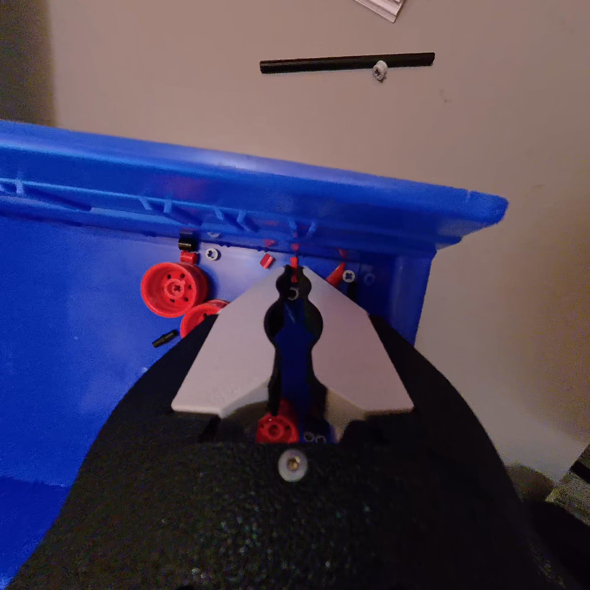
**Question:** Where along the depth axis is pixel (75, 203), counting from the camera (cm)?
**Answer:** That's 9.1 centimeters.

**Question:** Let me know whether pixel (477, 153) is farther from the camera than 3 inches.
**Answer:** yes

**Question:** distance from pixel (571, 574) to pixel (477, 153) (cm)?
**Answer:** Somewhere around 25.8 centimeters.

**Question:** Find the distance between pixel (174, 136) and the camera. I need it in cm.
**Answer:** 14.7 centimeters from the camera.

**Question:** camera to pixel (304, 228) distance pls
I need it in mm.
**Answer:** 83 millimeters or so.

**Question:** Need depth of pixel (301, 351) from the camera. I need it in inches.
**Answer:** Close to 6.4 inches.

